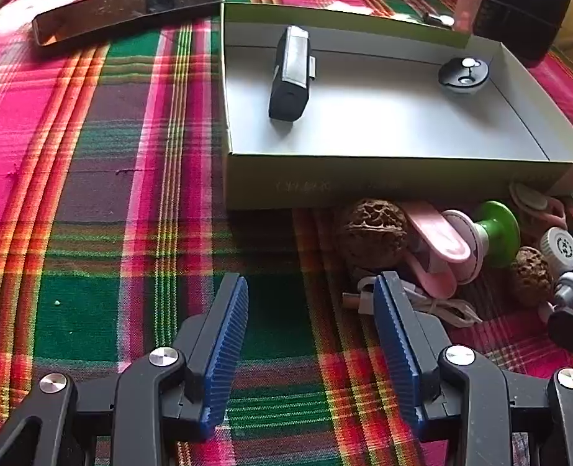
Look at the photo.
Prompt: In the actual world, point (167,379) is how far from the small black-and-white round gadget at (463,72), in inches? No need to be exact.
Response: Straight line: 11 in.

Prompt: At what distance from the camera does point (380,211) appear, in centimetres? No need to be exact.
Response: Its depth is about 15 cm.

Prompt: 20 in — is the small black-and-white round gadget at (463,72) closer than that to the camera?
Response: yes

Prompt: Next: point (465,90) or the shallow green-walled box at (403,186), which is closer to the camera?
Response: That would be the shallow green-walled box at (403,186).

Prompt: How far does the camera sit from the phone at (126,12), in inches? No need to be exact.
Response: Roughly 9 in from the viewpoint.

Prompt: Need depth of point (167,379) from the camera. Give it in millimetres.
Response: About 77 mm.

